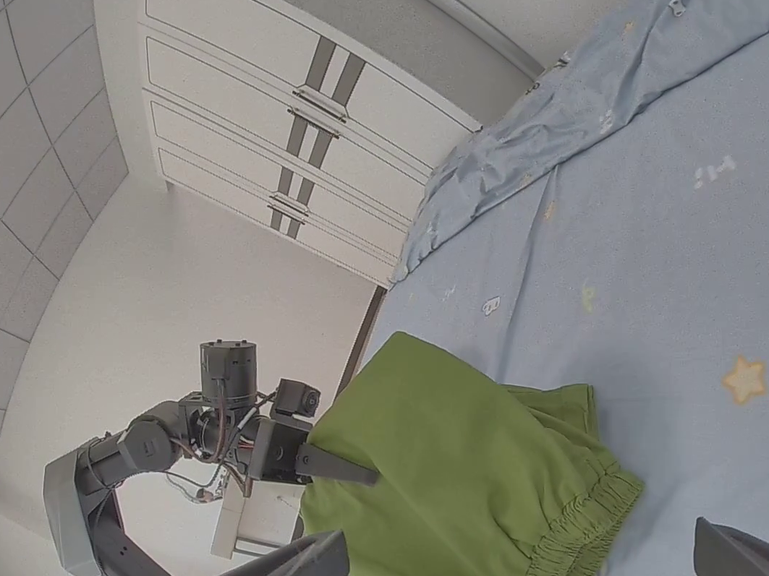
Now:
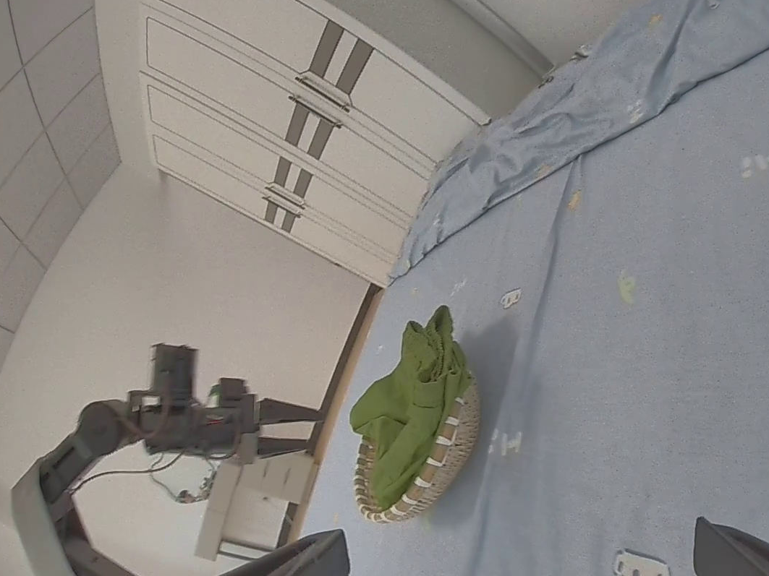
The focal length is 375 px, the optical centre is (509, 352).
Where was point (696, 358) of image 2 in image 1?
[640, 366]
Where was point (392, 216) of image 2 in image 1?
[393, 221]
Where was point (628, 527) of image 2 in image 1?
hidden
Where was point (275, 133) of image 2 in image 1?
[277, 144]
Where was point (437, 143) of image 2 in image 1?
[432, 150]
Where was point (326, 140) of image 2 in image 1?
[326, 150]
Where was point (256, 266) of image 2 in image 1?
[264, 272]
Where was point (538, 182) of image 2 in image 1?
[519, 192]
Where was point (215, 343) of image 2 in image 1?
hidden
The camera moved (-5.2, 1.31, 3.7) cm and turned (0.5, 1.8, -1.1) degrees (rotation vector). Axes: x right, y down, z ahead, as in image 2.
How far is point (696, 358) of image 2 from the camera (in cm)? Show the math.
Same point in image 1: (640, 366)
Lens distortion: too large to triangulate
Estimated depth ≈ 31.0 cm
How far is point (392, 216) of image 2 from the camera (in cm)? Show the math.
Same point in image 1: (393, 221)
Lens distortion: too large to triangulate
Estimated depth ≈ 179.9 cm
